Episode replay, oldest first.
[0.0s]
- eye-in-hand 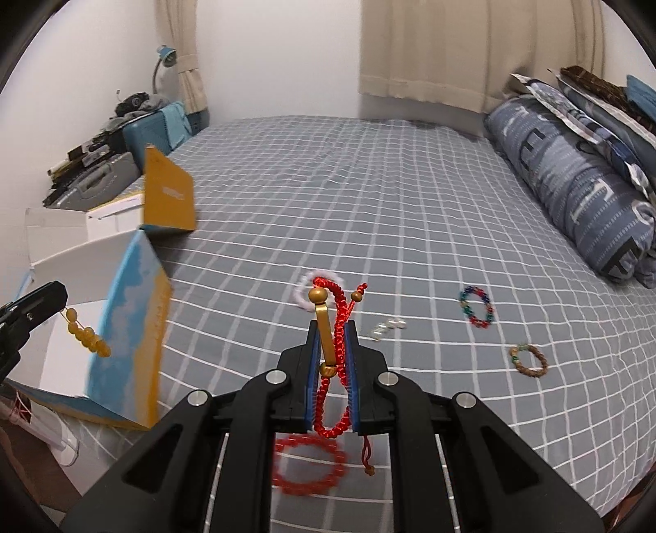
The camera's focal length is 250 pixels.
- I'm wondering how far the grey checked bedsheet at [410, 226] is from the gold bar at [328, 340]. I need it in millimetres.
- around 424 mm
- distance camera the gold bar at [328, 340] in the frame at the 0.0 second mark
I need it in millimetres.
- around 106 mm
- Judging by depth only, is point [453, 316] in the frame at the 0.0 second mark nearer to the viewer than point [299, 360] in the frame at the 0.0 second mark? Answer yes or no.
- no
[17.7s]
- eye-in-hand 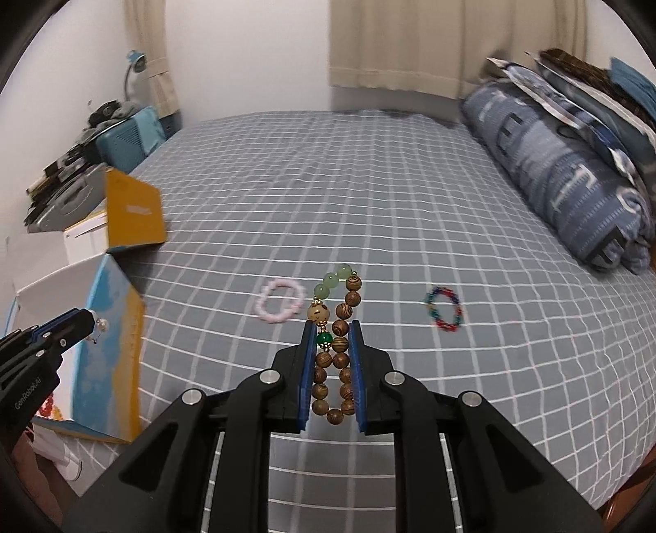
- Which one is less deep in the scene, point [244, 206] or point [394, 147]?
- point [244, 206]
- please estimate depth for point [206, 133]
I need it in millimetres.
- around 925 mm
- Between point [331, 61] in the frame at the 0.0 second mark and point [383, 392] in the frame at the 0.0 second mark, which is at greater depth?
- point [331, 61] in the frame at the 0.0 second mark
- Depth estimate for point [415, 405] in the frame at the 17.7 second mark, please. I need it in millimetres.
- around 62 mm
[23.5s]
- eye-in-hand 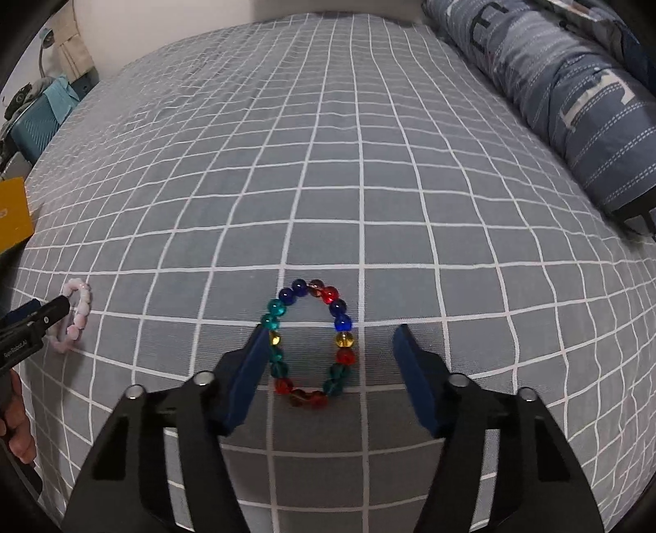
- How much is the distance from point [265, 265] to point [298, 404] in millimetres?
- around 88 mm
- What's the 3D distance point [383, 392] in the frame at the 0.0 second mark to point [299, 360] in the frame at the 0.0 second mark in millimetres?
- around 31 mm
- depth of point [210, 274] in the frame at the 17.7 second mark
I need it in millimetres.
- around 380 mm
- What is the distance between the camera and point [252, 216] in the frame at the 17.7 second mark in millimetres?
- around 506 mm
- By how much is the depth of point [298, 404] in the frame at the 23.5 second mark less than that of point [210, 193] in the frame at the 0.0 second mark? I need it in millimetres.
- 498 mm
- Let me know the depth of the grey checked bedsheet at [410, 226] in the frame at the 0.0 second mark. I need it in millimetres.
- around 485 mm
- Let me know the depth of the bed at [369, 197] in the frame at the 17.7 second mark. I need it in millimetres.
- around 560 mm
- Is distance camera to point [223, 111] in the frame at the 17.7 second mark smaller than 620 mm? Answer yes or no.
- no
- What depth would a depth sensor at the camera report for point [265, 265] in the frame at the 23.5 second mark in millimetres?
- around 159 mm
